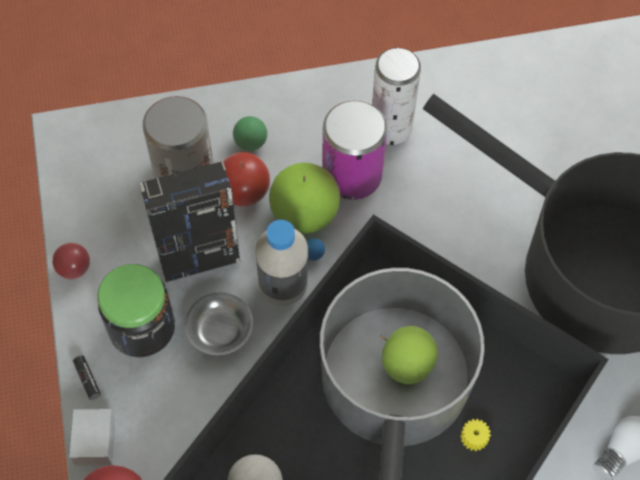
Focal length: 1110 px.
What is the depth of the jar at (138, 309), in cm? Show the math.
Actual span ≈ 7.4 cm
Edge pixels: (103, 321), (169, 299)
Span in the image = √((169 − 103)² + (321 − 299)²) = 70 px
Distance from the camera = focal length × actual span ÷ span in the image = 1110 × 7.4 ÷ 70 = 117.3 cm
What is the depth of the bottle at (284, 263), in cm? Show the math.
Actual span ≈ 5.6 cm
Edge pixels: (256, 263), (307, 263)
Span in the image = 307 − 256 = 51 px
Distance from the camera = focal length × actual span ÷ span in the image = 1110 × 5.6 ÷ 51 = 121.9 cm
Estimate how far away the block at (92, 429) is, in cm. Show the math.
Actual span ≈ 5.7 cm
Edge pixels: (92, 409), (92, 464)
Span in the image = 464 − 409 = 55 px
Distance from the camera = focal length × actual span ÷ span in the image = 1110 × 5.7 ÷ 55 = 115.0 cm
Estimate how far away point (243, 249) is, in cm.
130.7
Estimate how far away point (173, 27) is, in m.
2.39
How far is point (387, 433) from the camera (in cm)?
110.1
